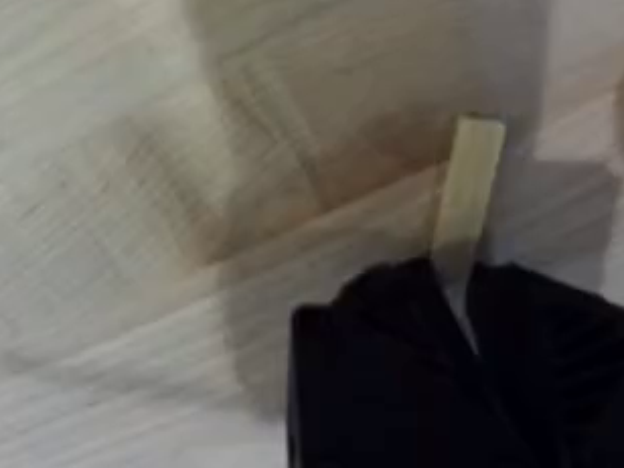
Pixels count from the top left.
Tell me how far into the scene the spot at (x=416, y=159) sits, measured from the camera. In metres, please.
0.194 metres
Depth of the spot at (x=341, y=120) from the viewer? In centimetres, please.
18.7 centimetres
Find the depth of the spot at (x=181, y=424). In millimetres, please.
224 millimetres
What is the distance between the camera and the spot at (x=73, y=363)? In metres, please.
0.210 metres
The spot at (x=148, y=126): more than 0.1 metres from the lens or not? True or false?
True
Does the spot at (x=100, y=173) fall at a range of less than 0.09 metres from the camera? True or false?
False
